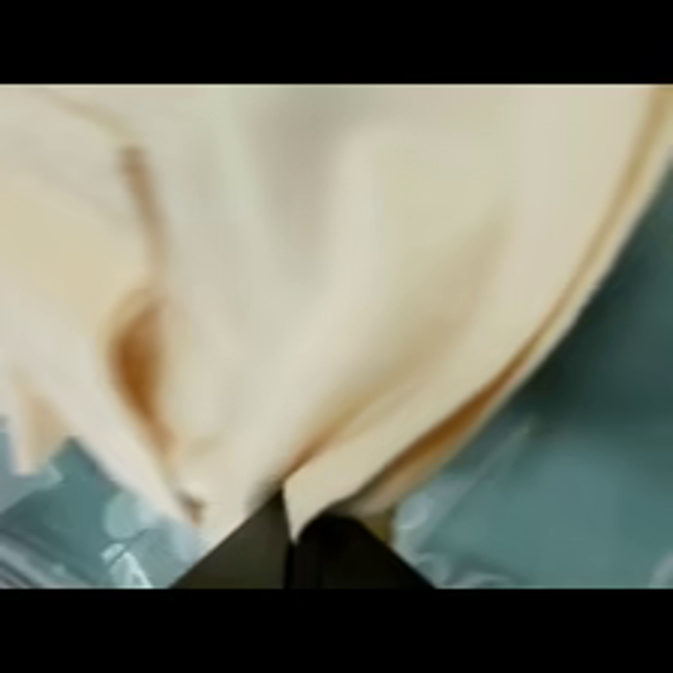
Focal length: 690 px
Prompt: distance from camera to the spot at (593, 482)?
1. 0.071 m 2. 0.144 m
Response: 2

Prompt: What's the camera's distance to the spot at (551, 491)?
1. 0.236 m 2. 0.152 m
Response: 2

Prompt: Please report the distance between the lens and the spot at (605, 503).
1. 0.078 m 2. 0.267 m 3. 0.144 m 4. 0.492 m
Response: 3

